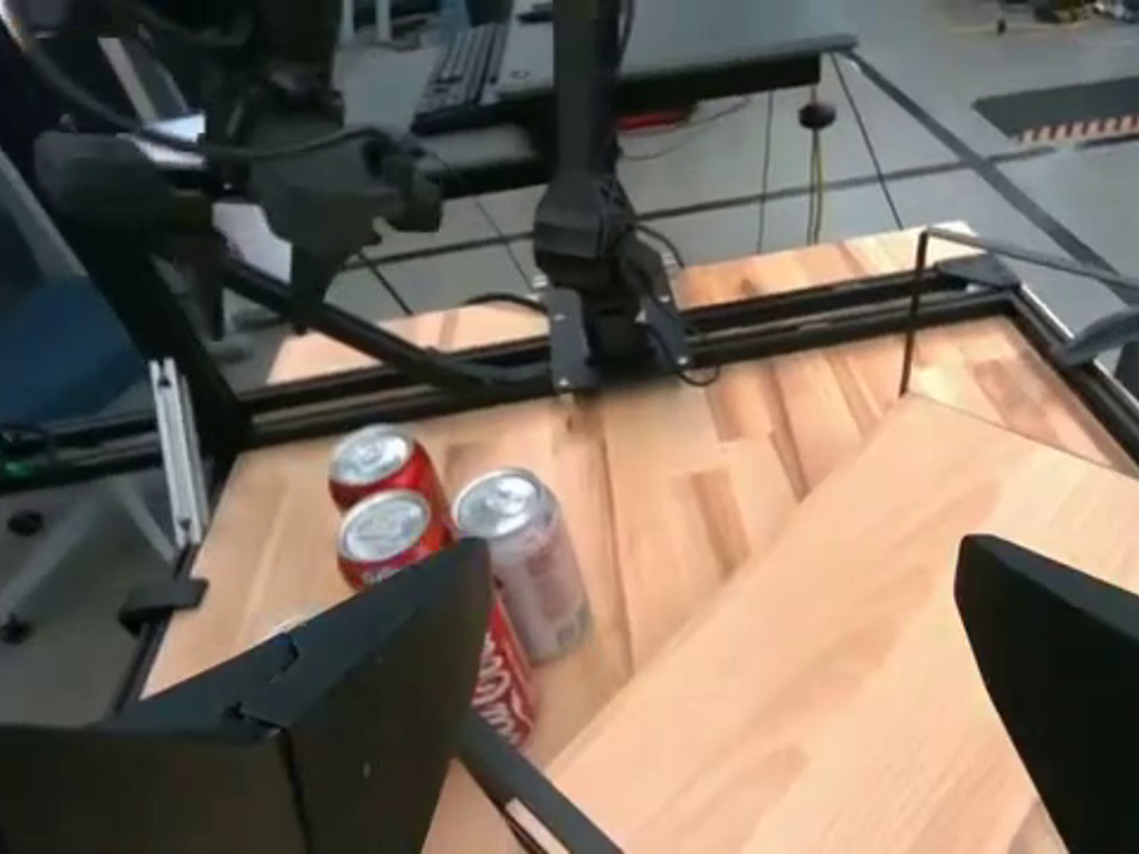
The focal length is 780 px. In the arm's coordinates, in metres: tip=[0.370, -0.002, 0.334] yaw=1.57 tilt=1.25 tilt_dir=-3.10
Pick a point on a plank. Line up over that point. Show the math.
Plank: pixel (722, 760)
Spot straight below the gripper: below the picture
Gap right in the picture ≈ -0.015 m
Gap up in the picture ≈ 0.127 m
Picture right, in the arm's axes = (cos(yaw), sin(yaw)) = (cos(1.57), sin(1.57)) = (0.001, 1.000)
Picture up, in the arm's axes = (-sin(yaw), cos(yaw)) = (-1.000, 0.001)
Move = gap right * picture right + gap up * picture up = -0.015 * (0.001, 1.000) + 0.127 * (-1.000, 0.001) = (-0.127, -0.015) m
Goal = tip + move = (0.370, -0.002) + (-0.127, -0.015) = (0.243, -0.017) m
Distance to move = sqrt((-0.127)^2 + (-0.015)^2) = 0.128 m
Already lined up (within 0.02 m)? 0.128 >= 0.02, so no
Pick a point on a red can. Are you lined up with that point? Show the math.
Red can: pixel (395, 532)
Spot straight below the gripper: below the picture
Gap right in the picture ≈ -0.188 m
Gap up in the picture ≈ 0.228 m
Picture right, in the arm's axes = (cos(yaw), sin(yaw)) = (cos(1.57), sin(1.57)) = (0.001, 1.000)
Picture up, in the arm's axes = (-sin(yaw), cos(yaw)) = (-1.000, 0.001)
Move = gap right * picture right + gap up * picture up = -0.188 * (0.001, 1.000) + 0.228 * (-1.000, 0.001) = (-0.228, -0.188) m
Goal = tip + move = (0.370, -0.002) + (-0.228, -0.188) = (0.142, -0.190) m
Distance to move = sqrt((-0.228)^2 + (-0.188)^2) = 0.296 m
Lined up (within 0.02 m)? 0.296 >= 0.02, so no
